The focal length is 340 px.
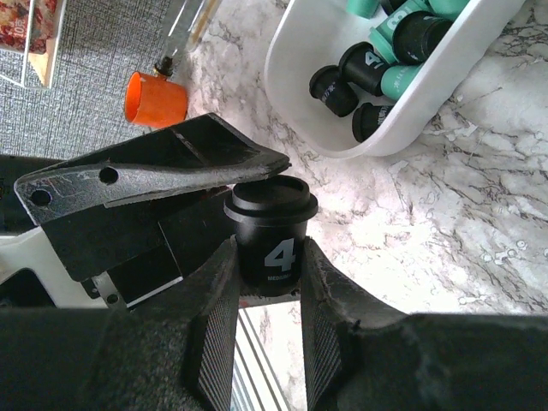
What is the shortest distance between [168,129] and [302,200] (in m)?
0.090

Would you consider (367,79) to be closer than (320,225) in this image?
Yes

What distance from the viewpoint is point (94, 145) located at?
73.2 cm

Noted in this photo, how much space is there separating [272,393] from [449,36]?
382 mm

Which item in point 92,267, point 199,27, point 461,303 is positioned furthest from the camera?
point 199,27

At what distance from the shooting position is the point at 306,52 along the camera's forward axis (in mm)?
329

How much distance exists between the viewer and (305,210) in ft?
0.410

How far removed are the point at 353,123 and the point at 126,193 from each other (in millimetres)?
192

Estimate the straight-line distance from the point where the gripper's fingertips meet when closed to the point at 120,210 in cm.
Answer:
8.3

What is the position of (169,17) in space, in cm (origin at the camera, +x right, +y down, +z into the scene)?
(-19.7, -35.0, 61.4)

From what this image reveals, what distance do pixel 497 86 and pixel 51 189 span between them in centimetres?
27.5

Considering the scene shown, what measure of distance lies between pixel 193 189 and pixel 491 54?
23.0 centimetres

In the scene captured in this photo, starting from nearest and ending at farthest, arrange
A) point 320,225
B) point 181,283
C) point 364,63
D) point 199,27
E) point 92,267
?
point 181,283 < point 92,267 < point 364,63 < point 320,225 < point 199,27

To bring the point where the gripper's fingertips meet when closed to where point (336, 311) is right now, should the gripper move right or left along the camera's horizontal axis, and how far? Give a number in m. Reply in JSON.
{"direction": "right", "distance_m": 0.019}

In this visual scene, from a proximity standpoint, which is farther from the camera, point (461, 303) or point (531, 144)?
point (461, 303)

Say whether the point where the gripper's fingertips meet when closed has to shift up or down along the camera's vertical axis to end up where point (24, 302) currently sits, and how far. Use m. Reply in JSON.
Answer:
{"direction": "down", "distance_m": 0.032}

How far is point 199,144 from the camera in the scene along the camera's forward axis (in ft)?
0.566

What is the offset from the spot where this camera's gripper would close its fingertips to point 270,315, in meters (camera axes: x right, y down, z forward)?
(-0.001, 0.109, 0.246)

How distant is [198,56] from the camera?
0.573m

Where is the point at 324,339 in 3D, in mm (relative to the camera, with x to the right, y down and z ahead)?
(10, 27, 68)

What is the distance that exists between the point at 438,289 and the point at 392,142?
0.381ft

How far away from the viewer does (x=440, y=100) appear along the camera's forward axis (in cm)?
24.2

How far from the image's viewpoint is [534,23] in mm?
216

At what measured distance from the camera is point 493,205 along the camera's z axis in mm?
227

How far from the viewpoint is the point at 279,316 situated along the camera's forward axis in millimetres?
384

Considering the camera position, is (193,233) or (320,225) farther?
(320,225)

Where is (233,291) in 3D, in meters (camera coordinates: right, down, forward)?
(-0.013, 0.025, 0.101)
